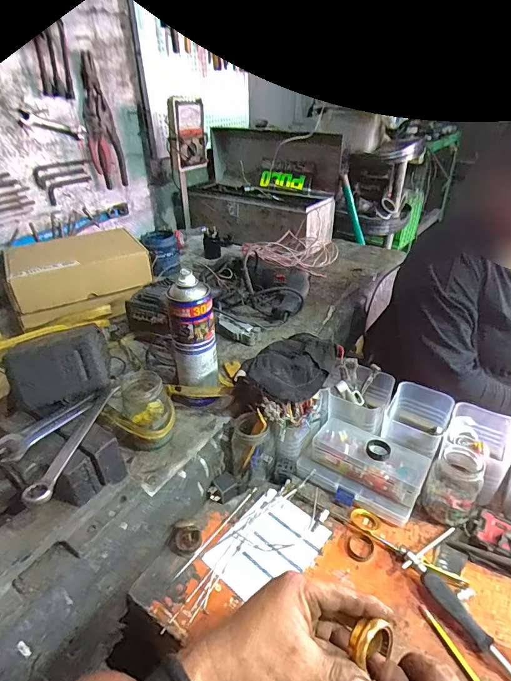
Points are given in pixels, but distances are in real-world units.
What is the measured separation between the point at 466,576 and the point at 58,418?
0.542 m

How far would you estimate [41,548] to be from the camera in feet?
1.404

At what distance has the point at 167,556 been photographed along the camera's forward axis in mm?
524

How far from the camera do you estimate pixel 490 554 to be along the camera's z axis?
0.489m

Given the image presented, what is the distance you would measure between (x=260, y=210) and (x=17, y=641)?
1.069m

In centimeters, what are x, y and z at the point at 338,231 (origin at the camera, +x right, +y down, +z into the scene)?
(26.7, -35.2, 126.5)

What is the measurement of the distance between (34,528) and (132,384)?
20.2 cm

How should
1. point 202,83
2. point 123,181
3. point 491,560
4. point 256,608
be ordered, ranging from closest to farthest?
point 256,608 → point 491,560 → point 123,181 → point 202,83

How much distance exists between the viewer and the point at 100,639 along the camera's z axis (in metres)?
0.466

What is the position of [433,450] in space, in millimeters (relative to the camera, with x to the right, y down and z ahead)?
(252, 155, 553)

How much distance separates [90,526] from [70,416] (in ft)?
0.439

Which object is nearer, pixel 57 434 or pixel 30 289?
pixel 57 434

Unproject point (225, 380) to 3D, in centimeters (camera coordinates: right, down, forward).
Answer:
(-5.3, 7.1, 70.1)

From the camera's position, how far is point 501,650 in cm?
42.1

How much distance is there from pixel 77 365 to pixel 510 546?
58.5 centimetres

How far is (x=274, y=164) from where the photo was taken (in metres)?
1.306

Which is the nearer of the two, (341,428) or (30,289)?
(341,428)

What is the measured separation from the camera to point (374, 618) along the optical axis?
0.341 meters

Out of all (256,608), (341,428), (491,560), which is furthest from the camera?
(341,428)

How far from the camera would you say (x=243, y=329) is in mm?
797

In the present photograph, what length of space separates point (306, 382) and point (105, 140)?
824 mm

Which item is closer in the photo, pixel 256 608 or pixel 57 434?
pixel 256 608

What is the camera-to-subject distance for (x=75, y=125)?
0.929m
